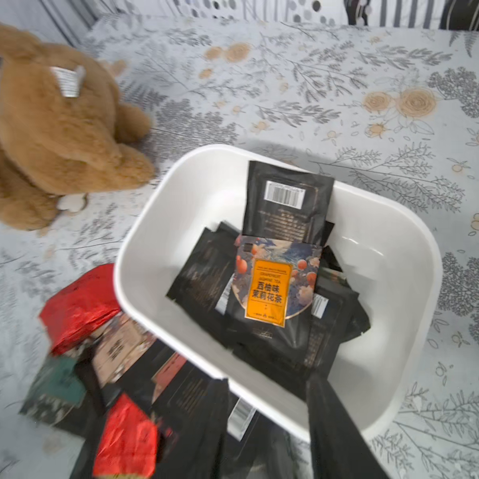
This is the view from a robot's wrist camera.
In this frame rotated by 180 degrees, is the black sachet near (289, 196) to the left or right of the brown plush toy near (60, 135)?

Left

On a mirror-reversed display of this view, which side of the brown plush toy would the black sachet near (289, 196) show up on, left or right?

Left

